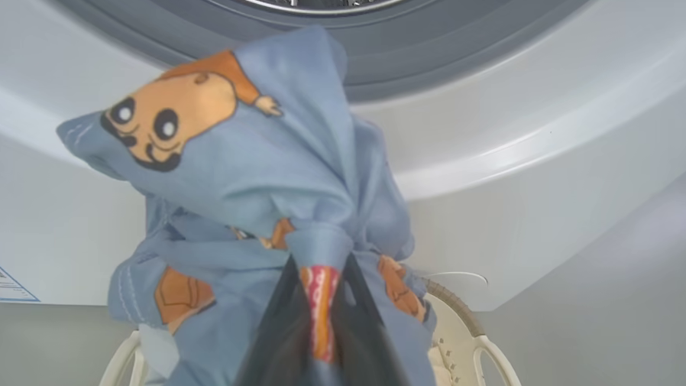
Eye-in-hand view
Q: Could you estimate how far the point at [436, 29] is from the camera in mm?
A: 172
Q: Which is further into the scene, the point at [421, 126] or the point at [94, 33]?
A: point at [421, 126]
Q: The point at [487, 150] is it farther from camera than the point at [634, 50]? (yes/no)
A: Yes.
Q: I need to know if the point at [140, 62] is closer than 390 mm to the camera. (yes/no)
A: Yes.
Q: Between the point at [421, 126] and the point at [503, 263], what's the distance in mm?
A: 183
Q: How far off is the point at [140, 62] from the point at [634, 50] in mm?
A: 228
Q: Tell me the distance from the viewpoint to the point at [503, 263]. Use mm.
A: 330
